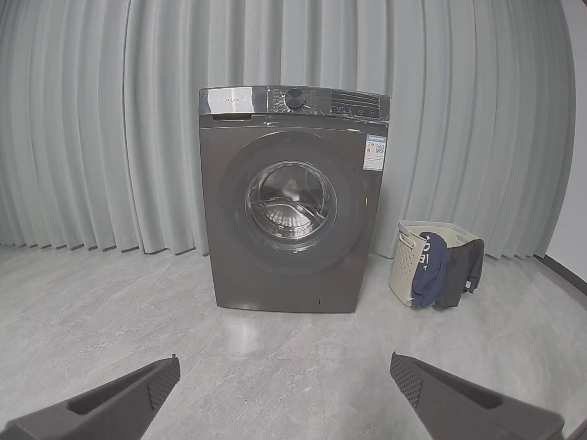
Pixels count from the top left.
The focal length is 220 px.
Q: Edge to edge, how wide is the washing machine located at (290,161) in millimeters?
A: 587
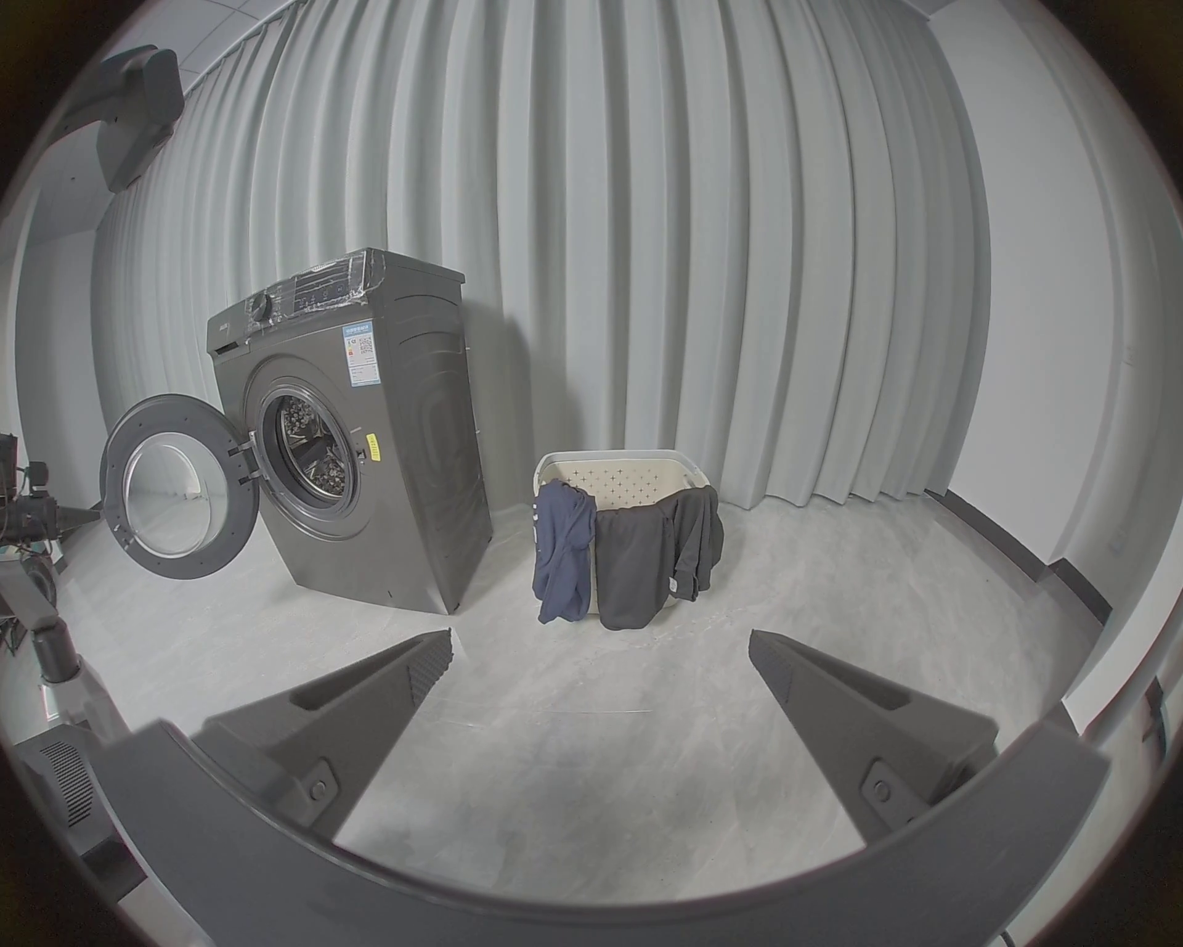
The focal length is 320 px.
Q: Edge to edge, how wide is the navy garment located at (564,511) in millimeters?
A: 101
